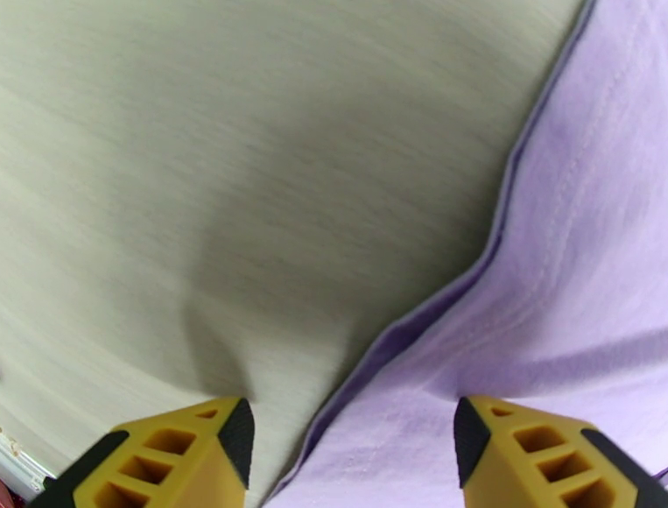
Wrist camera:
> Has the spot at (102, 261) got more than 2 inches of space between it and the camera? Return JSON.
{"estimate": true}
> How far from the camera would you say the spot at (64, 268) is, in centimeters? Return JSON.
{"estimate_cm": 8.1}
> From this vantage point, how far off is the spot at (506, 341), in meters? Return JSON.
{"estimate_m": 0.088}
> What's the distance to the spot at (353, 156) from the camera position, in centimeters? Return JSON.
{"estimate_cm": 7.0}
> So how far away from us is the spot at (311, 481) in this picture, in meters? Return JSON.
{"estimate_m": 0.116}
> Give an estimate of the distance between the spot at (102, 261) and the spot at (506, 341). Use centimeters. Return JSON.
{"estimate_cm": 10.7}
